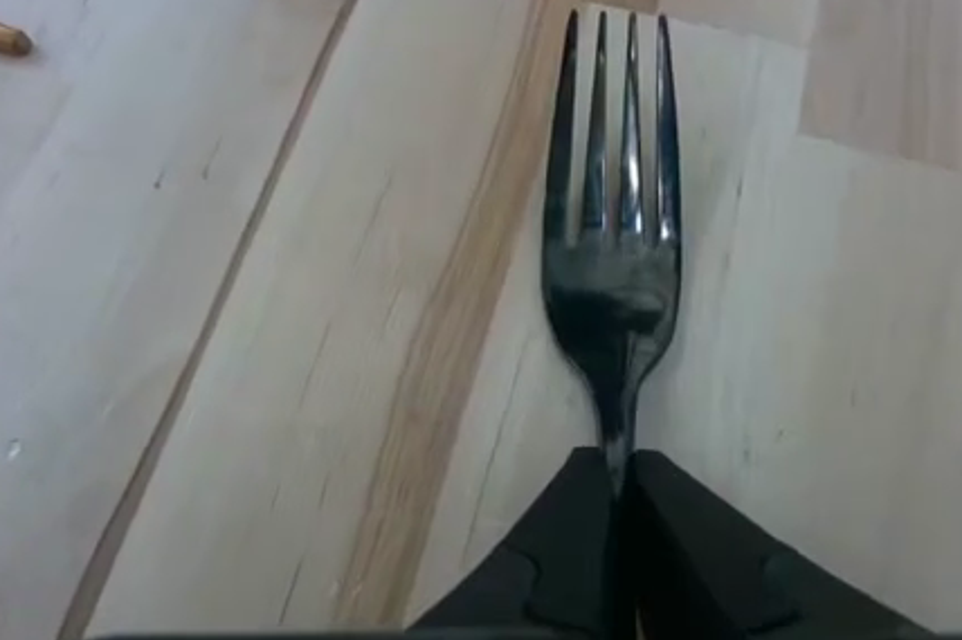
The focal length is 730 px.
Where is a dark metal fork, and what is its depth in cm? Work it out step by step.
Position in the image: (614, 254)
Endpoints: (542, 251), (679, 251)
Apparent span = 679 − 542 = 137 px
True span ≈ 1.8 cm
Distance from the camera = focal length × true span / apparent span = 730 × 1.8 / 137 = 9.6 cm
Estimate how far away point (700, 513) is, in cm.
8.2
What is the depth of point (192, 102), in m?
0.114
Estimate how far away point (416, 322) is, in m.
0.103
